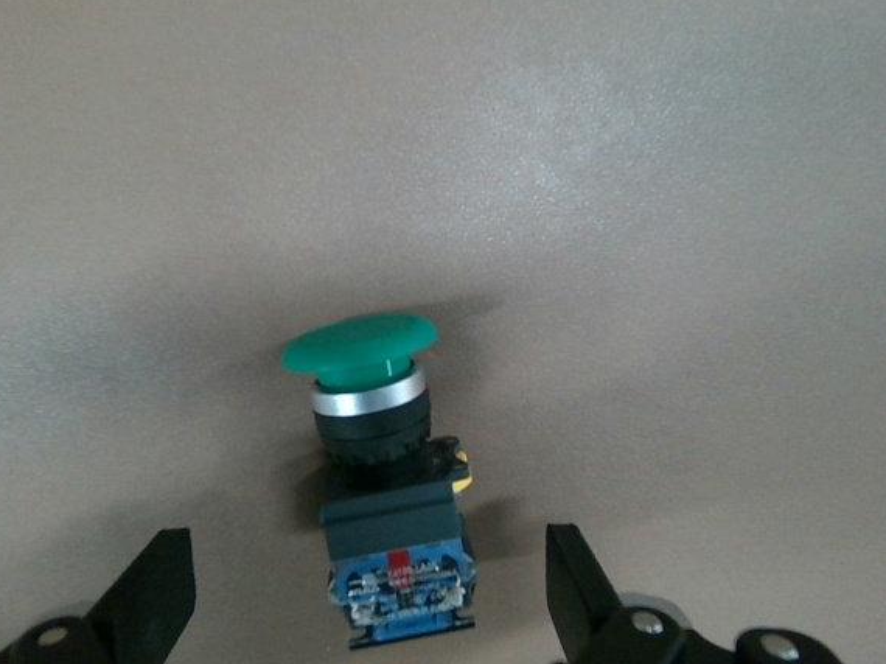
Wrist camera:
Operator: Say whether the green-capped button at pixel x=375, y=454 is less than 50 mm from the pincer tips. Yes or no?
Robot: Yes
